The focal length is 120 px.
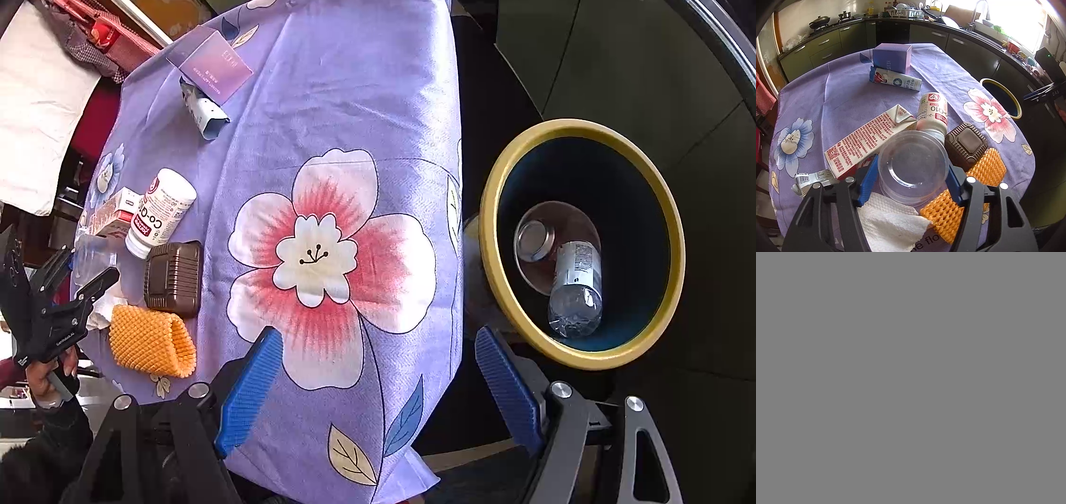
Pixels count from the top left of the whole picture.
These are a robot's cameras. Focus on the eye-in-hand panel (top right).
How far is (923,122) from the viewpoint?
0.491 feet

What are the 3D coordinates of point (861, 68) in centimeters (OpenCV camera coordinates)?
(-13.9, -16.7, 29.3)

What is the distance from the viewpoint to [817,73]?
0.877 ft

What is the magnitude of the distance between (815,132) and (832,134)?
0.136 feet

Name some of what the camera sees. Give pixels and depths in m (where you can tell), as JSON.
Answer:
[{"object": "soft white paper towel", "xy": [889, 222], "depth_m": 0.082}, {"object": "table", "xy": [849, 96], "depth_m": 0.225}, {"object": "ridged brown tray", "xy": [966, 147], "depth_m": 0.148}, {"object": "stiff red-printed paper carton", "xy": [870, 139], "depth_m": 0.122}, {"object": "clear plastic cup", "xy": [913, 166]}, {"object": "crumpled barcoded wrapper", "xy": [808, 179]}]

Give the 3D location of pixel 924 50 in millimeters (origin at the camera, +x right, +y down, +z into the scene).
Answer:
(55, -282, 371)

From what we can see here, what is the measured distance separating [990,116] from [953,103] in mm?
97

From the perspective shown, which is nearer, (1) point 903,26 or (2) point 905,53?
(2) point 905,53

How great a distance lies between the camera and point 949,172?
0.285ft

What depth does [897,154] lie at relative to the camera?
0.297ft

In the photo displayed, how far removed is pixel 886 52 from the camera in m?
0.21

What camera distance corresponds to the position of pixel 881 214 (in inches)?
3.56

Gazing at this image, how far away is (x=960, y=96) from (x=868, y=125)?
21.2 centimetres

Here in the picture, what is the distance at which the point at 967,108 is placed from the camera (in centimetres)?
23.0

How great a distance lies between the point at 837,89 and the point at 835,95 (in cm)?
2.2

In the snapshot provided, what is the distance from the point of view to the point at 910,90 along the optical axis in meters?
0.24

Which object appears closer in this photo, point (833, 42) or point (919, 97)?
point (919, 97)

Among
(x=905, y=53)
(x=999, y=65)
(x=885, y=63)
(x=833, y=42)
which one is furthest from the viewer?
(x=833, y=42)
